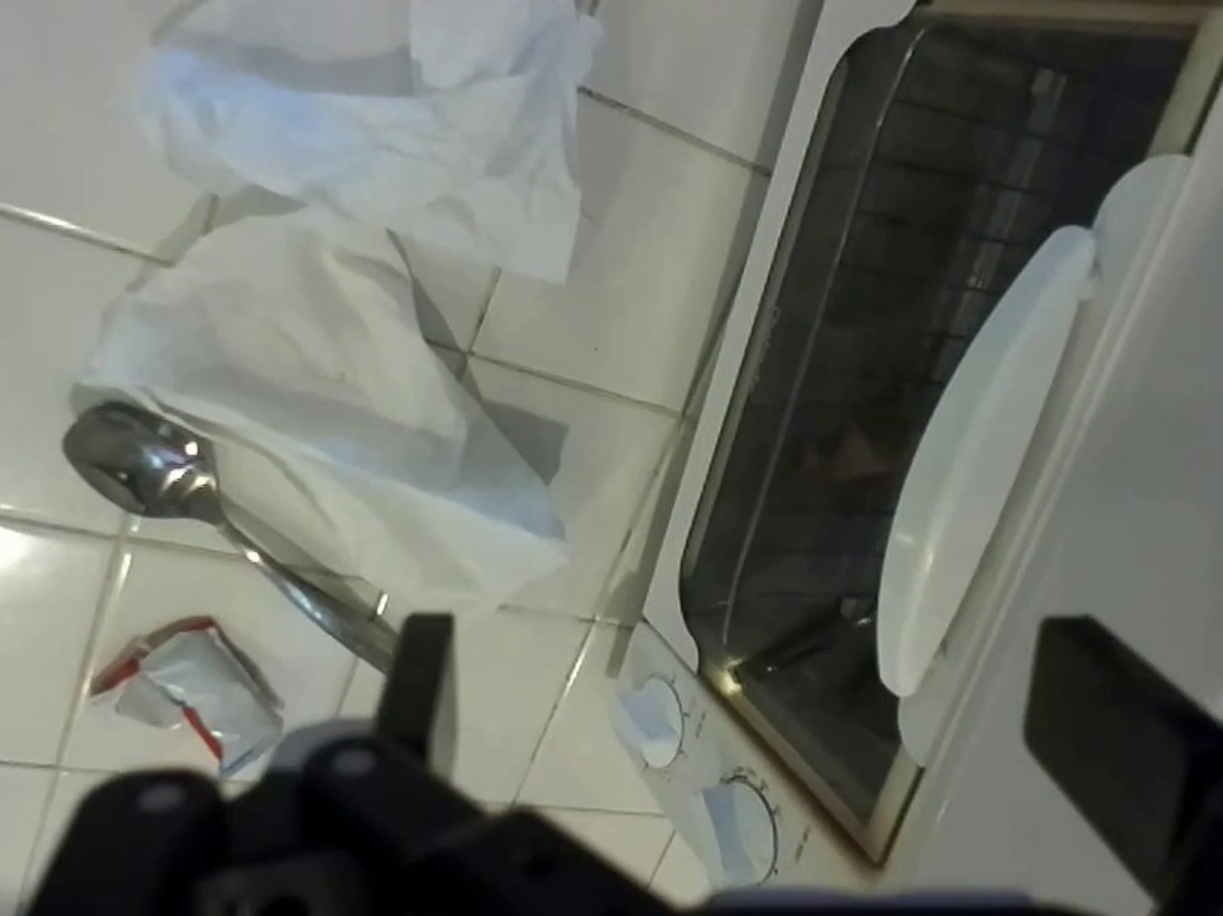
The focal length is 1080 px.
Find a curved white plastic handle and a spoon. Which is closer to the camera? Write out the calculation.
Curved white plastic handle: at (979, 432), depth ≈ 29.4 cm
Spoon: at (140, 458), depth ≈ 39.4 cm
Compare the depths: 29.4 < 39.4
Closer to the camera: curved white plastic handle
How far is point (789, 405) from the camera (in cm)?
43.5
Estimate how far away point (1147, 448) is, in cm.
30.0
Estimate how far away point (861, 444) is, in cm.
44.4
